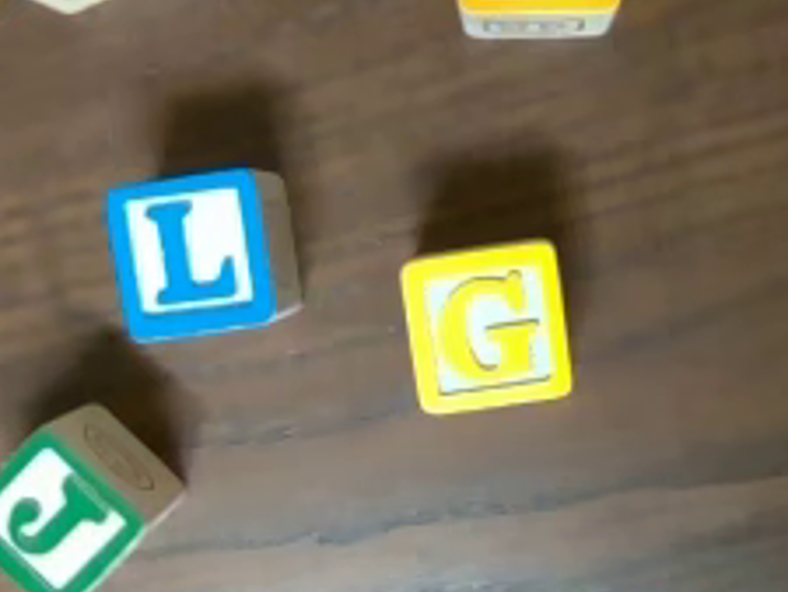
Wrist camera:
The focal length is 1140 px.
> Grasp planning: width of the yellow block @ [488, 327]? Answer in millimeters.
Close to 30 mm.
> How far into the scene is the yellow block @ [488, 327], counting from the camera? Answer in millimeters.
It's roughly 219 mm from the lens.
